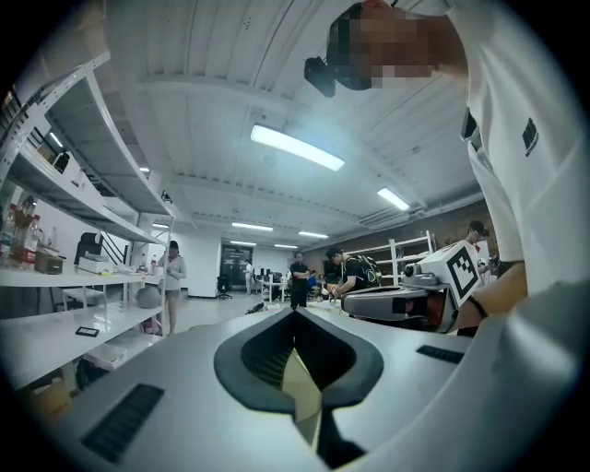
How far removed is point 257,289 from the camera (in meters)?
5.825

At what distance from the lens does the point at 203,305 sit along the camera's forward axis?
3755 mm

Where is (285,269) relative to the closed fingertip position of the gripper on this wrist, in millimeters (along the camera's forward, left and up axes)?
(5800, 413, -1349)

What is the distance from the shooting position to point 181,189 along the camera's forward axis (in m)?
2.790

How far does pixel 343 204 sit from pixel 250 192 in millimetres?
2426

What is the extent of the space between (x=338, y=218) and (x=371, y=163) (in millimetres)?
2230

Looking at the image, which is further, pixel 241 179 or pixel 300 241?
pixel 300 241

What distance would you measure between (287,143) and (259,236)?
4360mm

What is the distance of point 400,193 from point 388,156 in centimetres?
142.6

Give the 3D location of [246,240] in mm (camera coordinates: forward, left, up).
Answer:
(5302, 1889, -113)

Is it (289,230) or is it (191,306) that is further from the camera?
(289,230)

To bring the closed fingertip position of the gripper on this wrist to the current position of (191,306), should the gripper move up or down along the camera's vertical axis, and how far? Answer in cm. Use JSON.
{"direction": "down", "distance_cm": 211.2}

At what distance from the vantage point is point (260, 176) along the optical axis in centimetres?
262.1

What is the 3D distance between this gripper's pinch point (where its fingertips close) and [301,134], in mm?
2177

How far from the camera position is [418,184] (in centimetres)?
242.4

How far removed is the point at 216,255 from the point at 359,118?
612.6 cm

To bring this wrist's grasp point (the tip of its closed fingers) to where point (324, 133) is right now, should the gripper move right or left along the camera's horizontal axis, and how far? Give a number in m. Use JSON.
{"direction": "right", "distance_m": 0.358}

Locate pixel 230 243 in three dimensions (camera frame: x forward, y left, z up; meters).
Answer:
(5.415, 2.614, -0.269)

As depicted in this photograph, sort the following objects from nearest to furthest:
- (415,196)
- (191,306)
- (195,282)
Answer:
(415,196) < (191,306) < (195,282)

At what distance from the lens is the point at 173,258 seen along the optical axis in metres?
1.777

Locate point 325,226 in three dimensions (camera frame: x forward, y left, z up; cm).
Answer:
(534.2, -121.7, 42.9)

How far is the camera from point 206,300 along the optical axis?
14.615 feet

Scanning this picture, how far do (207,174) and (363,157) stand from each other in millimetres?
2896

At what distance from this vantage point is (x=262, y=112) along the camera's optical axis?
4.464ft

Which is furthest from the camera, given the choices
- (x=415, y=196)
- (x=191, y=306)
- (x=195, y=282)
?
(x=195, y=282)

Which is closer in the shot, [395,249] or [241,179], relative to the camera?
[241,179]

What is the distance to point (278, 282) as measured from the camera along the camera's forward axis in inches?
209.37
